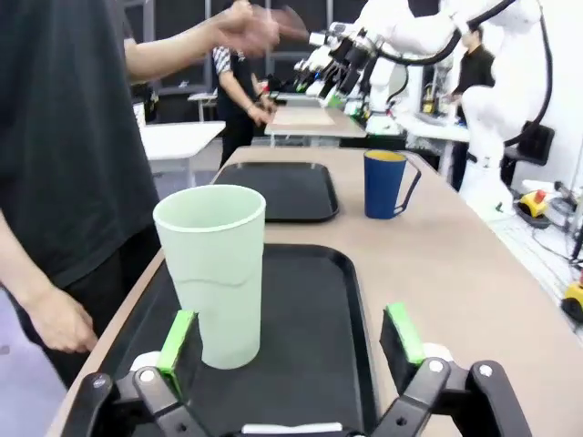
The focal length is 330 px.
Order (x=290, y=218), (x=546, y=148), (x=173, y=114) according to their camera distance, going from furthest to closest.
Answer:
(x=173, y=114) → (x=546, y=148) → (x=290, y=218)

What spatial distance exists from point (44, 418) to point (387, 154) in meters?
1.520

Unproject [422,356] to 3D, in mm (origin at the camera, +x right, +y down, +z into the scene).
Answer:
(44, 44, 98)

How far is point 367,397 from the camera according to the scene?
0.858 feet

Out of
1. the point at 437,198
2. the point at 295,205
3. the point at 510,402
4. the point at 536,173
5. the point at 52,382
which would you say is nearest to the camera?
the point at 510,402

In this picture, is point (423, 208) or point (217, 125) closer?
point (423, 208)

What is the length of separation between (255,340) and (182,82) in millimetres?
5072

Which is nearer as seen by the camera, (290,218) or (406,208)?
(290,218)

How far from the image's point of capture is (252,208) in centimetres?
27.4

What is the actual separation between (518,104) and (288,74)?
165.43 inches

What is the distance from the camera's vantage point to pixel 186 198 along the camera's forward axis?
271 mm

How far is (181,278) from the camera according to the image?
23.9 cm

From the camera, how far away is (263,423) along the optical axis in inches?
9.60

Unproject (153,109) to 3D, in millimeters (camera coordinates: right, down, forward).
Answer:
(-2150, -1796, 4652)

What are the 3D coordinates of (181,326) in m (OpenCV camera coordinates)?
(-0.043, 0.040, 0.121)

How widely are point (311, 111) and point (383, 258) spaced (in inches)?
91.37

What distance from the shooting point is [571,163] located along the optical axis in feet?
7.244

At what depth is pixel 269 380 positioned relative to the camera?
0.942 ft

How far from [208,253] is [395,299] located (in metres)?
0.267

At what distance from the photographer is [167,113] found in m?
4.694

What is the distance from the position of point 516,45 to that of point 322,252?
2.830 ft

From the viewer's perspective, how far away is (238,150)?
3.422 feet

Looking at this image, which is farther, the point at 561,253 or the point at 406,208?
the point at 561,253
